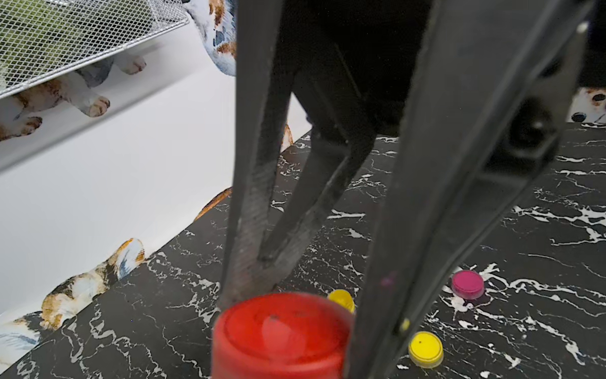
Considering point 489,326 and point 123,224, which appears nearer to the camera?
point 489,326

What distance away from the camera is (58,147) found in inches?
22.00

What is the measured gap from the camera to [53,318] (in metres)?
0.572

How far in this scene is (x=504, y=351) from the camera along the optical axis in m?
0.334

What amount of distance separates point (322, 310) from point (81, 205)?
2.143 feet

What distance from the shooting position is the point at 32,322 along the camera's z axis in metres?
0.552

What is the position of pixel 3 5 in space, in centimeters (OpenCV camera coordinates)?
(-34.8, -19.9, 39.3)

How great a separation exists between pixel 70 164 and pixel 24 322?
0.260 metres

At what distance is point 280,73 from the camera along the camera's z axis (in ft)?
0.272

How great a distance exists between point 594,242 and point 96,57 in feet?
2.212

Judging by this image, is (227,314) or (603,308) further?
(603,308)

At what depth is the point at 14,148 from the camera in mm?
517

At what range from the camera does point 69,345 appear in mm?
501

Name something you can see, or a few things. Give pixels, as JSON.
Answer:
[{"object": "red lid", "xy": [279, 335]}]

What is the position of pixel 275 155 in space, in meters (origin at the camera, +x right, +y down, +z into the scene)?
(-0.007, -0.008, 0.085)

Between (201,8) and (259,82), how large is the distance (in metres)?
0.731

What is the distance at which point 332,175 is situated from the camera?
11.3cm

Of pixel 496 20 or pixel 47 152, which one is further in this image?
pixel 47 152
